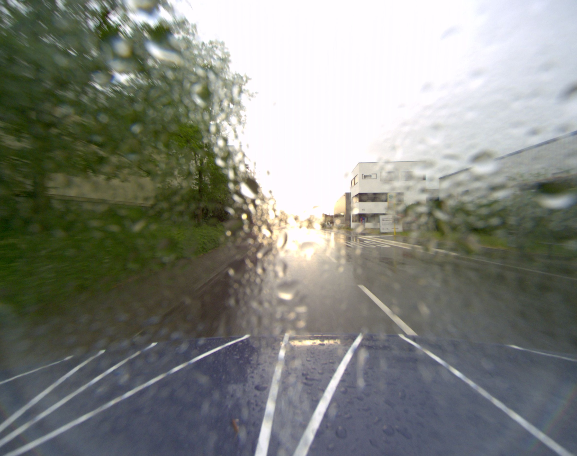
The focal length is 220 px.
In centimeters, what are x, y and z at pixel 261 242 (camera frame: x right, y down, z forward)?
(-222, 116, 1807)

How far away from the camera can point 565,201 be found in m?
8.78

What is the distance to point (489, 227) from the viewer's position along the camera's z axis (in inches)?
519

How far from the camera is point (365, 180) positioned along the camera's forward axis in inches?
1561

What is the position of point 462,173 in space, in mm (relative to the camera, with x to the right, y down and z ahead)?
(16475, -5171, 20849)

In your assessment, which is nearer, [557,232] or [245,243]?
[557,232]

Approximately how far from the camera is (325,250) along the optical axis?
12.5 meters

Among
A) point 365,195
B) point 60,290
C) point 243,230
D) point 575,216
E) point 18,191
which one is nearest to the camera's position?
point 60,290

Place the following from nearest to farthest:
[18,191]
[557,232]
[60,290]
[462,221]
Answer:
[60,290], [18,191], [557,232], [462,221]

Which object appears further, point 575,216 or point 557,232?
point 557,232

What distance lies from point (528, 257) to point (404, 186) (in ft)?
111

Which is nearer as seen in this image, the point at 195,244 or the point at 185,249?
the point at 185,249

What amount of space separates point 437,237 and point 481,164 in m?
9.37

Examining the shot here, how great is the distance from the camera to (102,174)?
16.3 feet

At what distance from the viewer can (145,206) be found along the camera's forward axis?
1381 cm

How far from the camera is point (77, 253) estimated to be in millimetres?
4732

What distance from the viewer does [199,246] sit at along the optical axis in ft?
33.2

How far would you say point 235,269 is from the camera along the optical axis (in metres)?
7.92

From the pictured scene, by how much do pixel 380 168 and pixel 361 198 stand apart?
245 inches

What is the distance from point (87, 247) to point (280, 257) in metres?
6.88

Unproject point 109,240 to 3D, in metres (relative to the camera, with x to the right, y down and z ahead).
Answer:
(-4.92, 0.35, 6.08)

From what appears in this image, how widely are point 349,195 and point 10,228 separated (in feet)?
171

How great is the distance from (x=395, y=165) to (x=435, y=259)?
34093 mm
